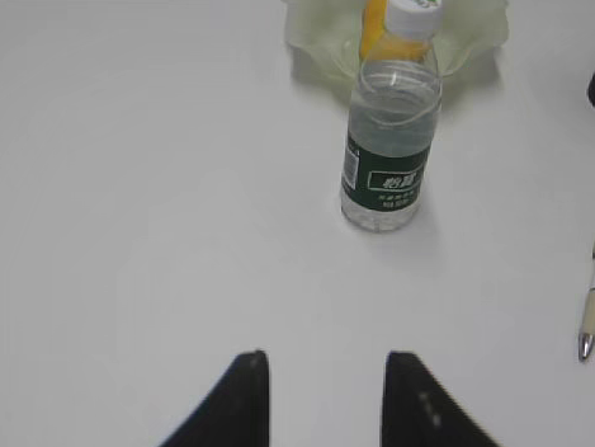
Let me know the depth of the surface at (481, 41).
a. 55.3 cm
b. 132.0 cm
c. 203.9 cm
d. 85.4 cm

a

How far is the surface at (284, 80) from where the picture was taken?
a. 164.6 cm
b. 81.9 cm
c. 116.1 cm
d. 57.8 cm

d

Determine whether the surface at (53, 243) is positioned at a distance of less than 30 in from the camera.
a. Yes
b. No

a

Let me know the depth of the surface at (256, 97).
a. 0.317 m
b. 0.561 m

b

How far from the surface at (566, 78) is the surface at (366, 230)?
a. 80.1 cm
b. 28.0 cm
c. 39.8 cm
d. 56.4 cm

b

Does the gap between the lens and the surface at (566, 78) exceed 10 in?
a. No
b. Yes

b

